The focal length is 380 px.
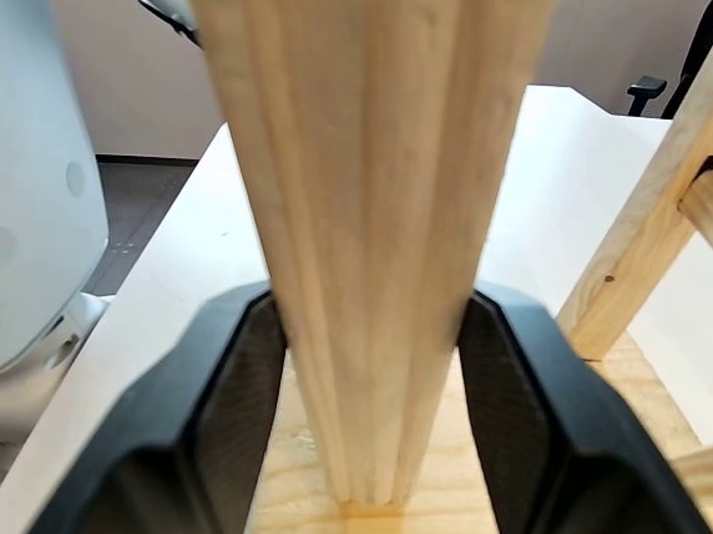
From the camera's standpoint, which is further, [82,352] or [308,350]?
[82,352]

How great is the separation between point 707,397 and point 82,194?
1.355 feet

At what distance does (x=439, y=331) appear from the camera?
8.5cm

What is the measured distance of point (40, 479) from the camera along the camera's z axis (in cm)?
19.4

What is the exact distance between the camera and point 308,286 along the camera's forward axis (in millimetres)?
77

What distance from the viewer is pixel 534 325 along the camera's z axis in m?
0.066

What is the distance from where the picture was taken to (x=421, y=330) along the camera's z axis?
0.273ft

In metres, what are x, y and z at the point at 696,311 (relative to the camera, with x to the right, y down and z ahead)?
(0.273, 0.036, 0.298)

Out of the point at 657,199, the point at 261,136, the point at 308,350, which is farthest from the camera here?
the point at 657,199

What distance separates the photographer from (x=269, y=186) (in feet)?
0.214

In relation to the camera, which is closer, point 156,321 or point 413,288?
point 413,288

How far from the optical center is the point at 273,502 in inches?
6.82

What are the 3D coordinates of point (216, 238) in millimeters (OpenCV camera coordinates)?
(-130, -27, 355)

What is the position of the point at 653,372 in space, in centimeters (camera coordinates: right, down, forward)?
(20.3, 7.2, 25.3)

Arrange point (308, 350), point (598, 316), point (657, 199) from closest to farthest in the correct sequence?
point (308, 350) < point (657, 199) < point (598, 316)

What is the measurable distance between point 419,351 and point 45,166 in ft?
0.709

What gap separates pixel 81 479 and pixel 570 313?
0.268 meters

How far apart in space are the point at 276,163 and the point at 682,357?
32.6 centimetres

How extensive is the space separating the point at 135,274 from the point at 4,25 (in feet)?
0.607

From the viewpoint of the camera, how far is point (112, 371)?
24.4cm

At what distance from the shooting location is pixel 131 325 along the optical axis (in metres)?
0.272

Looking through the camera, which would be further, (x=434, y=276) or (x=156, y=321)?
(x=156, y=321)

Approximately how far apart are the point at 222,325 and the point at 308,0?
5.1cm
